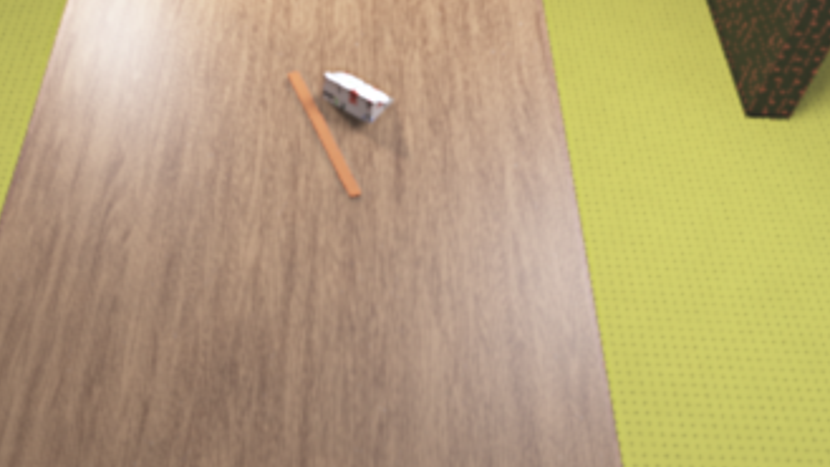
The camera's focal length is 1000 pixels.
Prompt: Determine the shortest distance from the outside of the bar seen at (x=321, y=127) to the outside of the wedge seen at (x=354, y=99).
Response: 13 mm

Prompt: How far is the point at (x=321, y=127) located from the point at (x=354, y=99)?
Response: 48 mm

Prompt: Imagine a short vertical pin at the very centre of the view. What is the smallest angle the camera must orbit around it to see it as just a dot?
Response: 38 degrees

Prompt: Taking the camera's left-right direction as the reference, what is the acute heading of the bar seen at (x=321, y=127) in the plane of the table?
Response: 65 degrees

